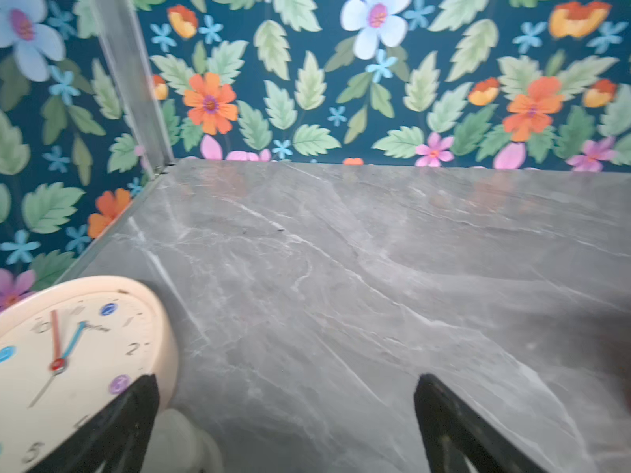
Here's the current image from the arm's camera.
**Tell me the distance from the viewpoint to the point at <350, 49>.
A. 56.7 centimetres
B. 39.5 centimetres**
B

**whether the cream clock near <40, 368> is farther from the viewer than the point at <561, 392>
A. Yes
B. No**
B

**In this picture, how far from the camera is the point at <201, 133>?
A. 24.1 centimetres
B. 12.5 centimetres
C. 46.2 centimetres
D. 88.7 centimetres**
C

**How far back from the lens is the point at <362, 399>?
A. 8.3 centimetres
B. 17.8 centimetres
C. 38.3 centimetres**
B

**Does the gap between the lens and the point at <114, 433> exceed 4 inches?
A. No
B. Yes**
A

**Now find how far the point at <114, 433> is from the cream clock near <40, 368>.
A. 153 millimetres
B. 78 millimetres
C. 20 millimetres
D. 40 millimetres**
A

